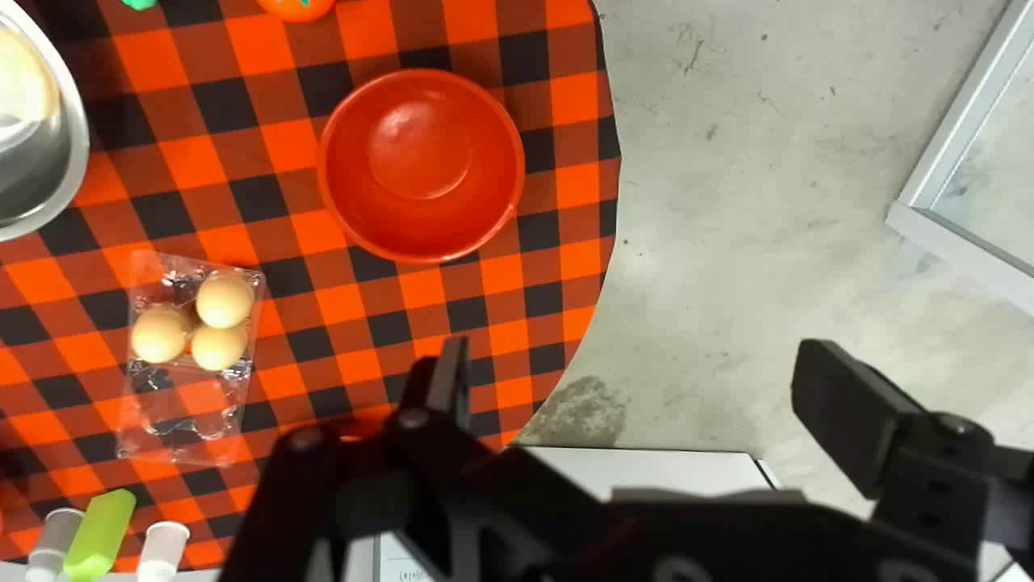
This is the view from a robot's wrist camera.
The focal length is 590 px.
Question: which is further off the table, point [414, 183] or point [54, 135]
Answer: point [54, 135]

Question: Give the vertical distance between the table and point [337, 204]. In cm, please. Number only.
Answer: 4.8

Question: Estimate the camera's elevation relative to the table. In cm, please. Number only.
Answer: 50.4

